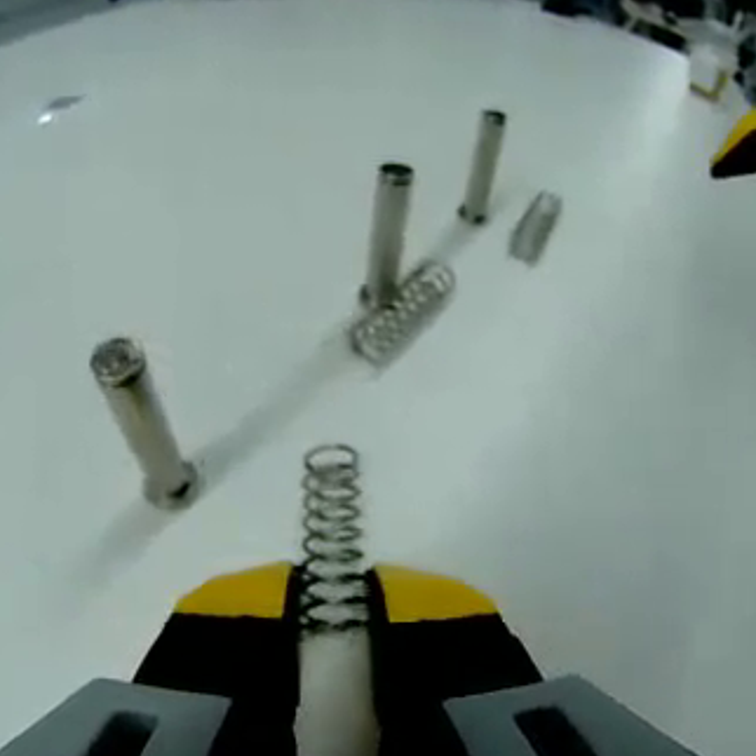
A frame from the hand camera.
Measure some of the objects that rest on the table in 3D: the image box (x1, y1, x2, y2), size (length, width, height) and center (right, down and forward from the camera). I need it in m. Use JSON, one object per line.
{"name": "metal cylindrical pin", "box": [89, 338, 197, 507], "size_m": [0.012, 0.011, 0.058], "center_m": [-0.054, 0.016, 0.111]}

